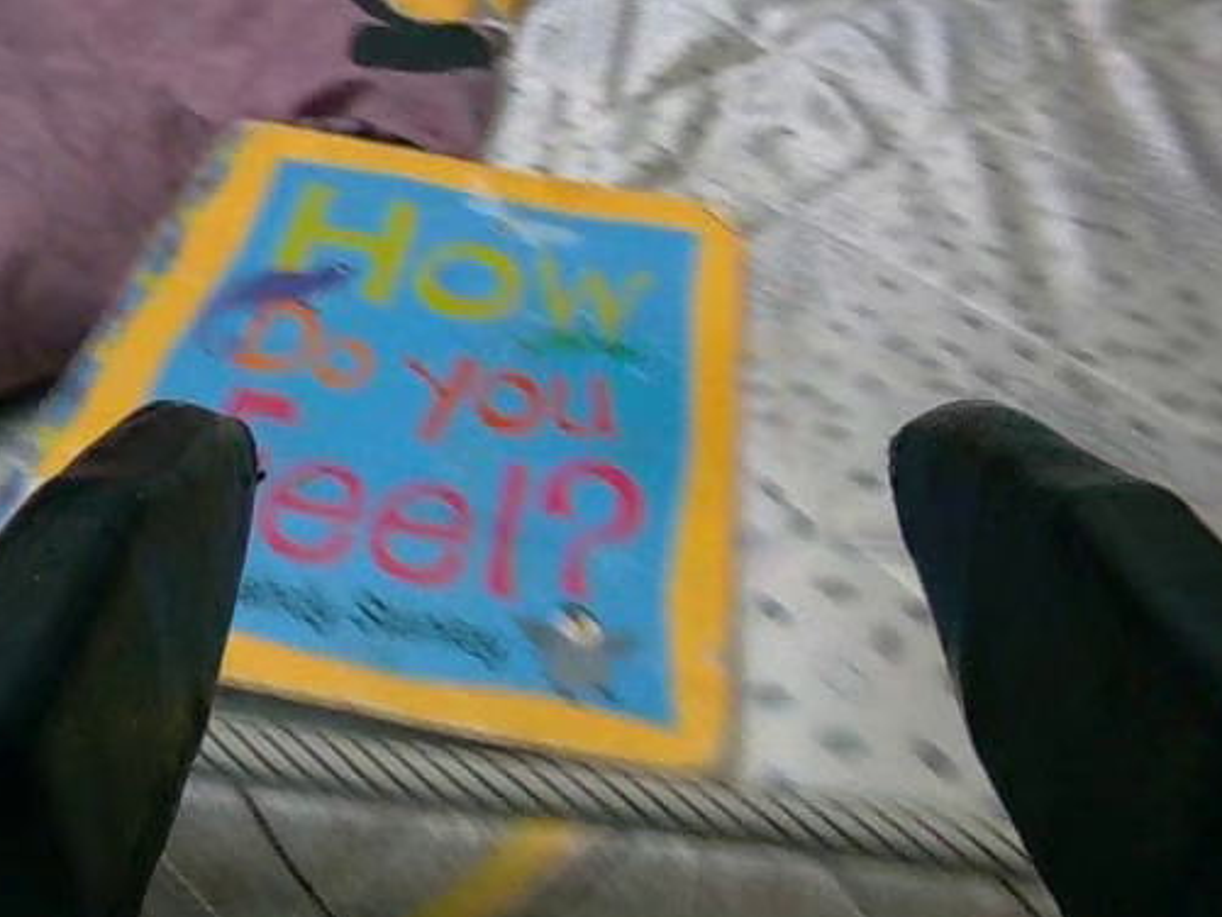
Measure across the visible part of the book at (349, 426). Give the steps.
Actual span ≈ 17.0 cm
Edge pixels: (69, 375), (731, 496)
Span in the image = √((731 - 69)² + (496 - 375)²) = 673 px
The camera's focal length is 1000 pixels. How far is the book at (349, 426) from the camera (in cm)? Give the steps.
Distance = focal length · actual span / span in the image = 1000 · 17.0 / 673 = 25.3 cm
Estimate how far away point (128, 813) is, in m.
0.07
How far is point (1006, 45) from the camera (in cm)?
42.9
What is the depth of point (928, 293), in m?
0.31
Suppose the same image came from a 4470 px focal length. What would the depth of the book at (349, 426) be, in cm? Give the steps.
Distance = focal length · actual span / span in the image = 4470 · 17.0 / 673 = 112.9 cm
